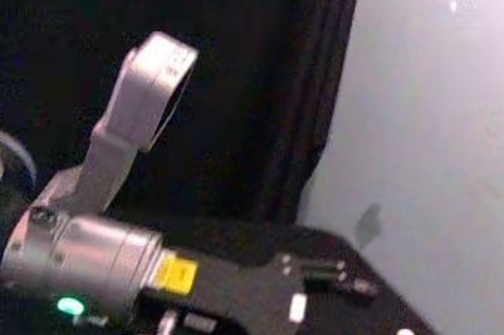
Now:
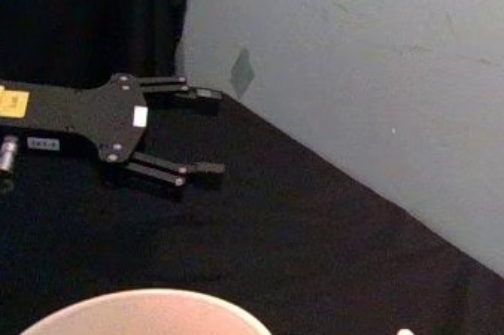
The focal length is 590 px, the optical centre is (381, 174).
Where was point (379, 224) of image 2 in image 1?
out of view
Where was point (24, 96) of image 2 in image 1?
[192, 268]
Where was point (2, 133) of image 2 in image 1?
[164, 307]
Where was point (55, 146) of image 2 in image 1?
[210, 328]
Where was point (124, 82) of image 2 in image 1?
[286, 263]
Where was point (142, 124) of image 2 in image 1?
[298, 318]
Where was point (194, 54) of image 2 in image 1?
[321, 197]
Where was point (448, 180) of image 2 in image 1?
out of view
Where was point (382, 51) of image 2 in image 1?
out of view
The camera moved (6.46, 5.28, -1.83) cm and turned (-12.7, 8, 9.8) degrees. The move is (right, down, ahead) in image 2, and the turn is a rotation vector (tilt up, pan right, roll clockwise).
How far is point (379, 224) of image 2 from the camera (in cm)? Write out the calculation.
Same point in image 1: out of view, so can't triangulate
Estimated depth ≈ 58.4 cm
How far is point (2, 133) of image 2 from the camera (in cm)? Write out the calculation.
Same point in image 1: (164, 307)
Lens distortion: too large to triangulate
Estimated depth ≈ 35.3 cm
